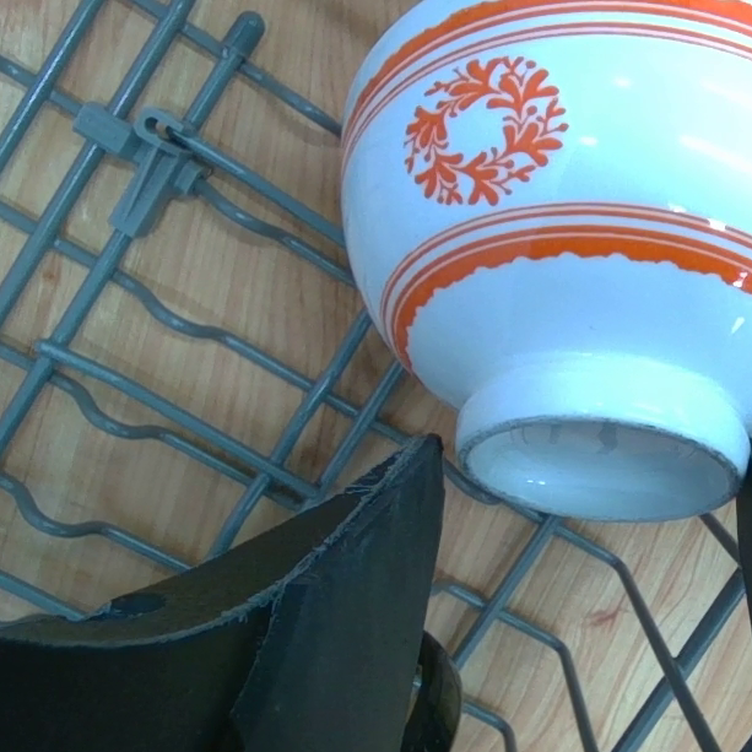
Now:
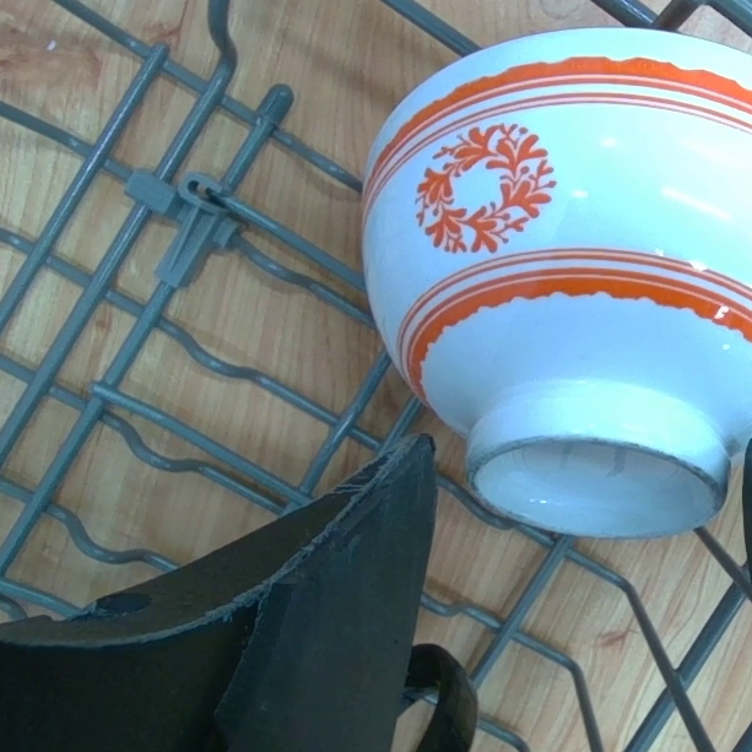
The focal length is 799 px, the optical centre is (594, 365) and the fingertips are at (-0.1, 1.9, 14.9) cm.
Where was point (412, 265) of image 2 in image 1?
[399, 218]
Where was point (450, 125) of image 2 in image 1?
[445, 57]
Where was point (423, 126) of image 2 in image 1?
[414, 58]
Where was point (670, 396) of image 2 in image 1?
[687, 371]
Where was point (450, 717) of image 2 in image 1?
[434, 704]
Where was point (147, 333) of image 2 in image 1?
[101, 286]
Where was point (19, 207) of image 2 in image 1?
out of view
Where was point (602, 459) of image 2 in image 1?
[592, 432]
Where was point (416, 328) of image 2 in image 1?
[403, 289]
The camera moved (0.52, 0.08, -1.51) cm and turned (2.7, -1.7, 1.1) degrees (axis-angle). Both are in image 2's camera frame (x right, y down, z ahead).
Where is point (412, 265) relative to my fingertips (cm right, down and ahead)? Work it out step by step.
Same point in image 1: (399, 218)
Lens distortion: small
With the camera's turn undone = (399, 218) rotated by (-2.7, 1.7, -1.1) degrees = (423, 261)
Disparity in x = 423 − 412 = 11 px
Pixels from centre = 423 − 594 = -171 px
Depth = (focal length × move right − pixels from centre × move ahead) / disparity = (799 × 0.52 − (-171) × (-1.51)) / 11 = (415.48 − 258.21) / 11 = 157.27 / 11 = 14.3 cm
Right of the camera = (x − centre x) × depth / focal length = (412 − 594) × 14.3 / 799 = -3.3 cm
Down from the camera = (y − centre y) × depth / focal length = (265 − 365) × 14.3 / 799 = -1.8 cm
From the fingertips = (right, down, depth) − fingertips = (-3.3, -1.8, 14.3) − (-0.1, 1.9, 14.9) = (-3.2, -3.7, -0.6) cm
Between the fingers? no
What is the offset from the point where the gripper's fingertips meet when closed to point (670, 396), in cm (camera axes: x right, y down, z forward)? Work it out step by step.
Same point in image 1: (687, 371)
Lens distortion: small
With the camera's turn undone = (687, 371) rotated by (-2.7, 1.7, -1.1) degrees = (712, 407)
Disparity in x = 712 − 670 = 42 px
Pixels from centre = 712 − 594 = 118 px
Depth = (focal length × move right − pixels from centre × move ahead) / disparity = (799 × 0.52 − 118 × (-1.51)) / 42 = (415.48 − (-178.18)) / 42 = 593.66 / 42 = 14.1 cm
Right of the camera = (x − centre x) × depth / focal length = (670 − 594) × 14.1 / 799 = 1.3 cm
Down from the camera = (y − centre y) × depth / focal length = (396 − 365) × 14.1 / 799 = 0.5 cm
From the fingertips = (right, down, depth) − fingertips = (1.3, 0.5, 14.1) − (-0.1, 1.9, 14.9) = (1.4, -1.4, -0.8) cm
Between the fingers? maybe
